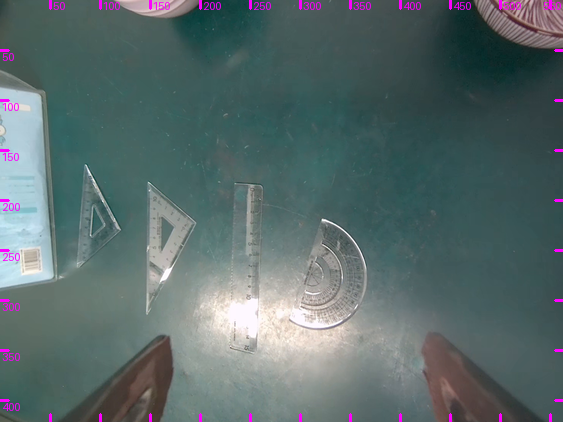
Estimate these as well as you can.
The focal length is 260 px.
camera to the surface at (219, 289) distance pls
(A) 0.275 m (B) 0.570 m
A
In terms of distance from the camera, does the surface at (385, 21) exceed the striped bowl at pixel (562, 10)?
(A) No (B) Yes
B
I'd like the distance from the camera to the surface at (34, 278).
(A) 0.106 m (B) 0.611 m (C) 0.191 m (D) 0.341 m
D
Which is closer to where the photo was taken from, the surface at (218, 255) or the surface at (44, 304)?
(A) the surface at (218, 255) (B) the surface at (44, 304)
A
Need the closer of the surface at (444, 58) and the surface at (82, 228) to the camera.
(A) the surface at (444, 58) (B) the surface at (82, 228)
A
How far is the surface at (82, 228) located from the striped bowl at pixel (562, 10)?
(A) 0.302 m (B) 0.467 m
B
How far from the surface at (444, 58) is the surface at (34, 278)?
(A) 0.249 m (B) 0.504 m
B
